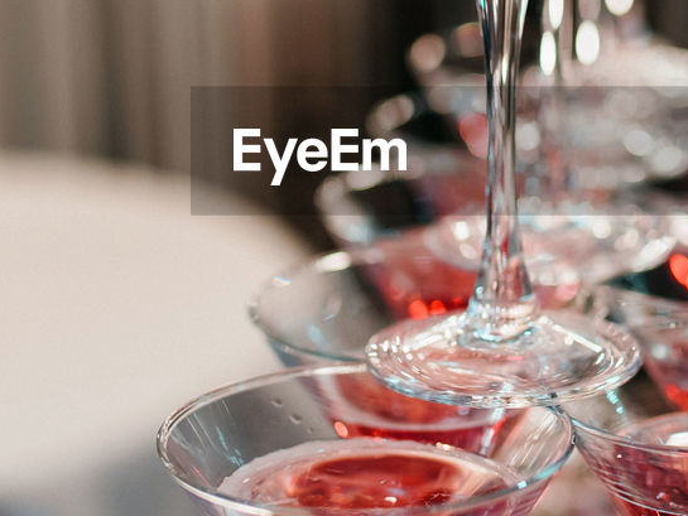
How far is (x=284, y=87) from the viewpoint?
10.3 feet

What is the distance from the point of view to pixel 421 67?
1022 mm

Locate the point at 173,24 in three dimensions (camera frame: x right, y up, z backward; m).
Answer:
(-0.32, 0.44, -3.19)

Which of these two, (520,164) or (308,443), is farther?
(520,164)

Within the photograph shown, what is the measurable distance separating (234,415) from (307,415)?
3cm

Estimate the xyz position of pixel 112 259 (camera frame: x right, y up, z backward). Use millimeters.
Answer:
(-297, -1, -2184)

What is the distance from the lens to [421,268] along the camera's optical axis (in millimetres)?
741

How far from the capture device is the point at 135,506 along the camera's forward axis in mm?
1569

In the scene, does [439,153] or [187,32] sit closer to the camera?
[439,153]

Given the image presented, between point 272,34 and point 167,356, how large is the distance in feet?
5.11

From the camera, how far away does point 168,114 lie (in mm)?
3232

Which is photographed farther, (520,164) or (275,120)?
(275,120)

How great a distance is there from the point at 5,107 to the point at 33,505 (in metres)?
1.89

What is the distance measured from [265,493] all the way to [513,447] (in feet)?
0.29

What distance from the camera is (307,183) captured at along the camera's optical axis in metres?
3.11

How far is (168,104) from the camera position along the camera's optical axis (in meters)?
3.22

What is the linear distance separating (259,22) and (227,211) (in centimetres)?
64

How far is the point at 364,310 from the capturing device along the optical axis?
2.34 ft

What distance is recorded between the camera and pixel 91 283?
2.13m

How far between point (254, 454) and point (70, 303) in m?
1.54

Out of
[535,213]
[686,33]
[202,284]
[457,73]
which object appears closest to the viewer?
[535,213]

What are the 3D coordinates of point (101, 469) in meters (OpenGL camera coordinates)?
(-0.22, -0.19, -1.52)

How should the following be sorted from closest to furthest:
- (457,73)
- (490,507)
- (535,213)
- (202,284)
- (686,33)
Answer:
(490,507)
(535,213)
(457,73)
(202,284)
(686,33)
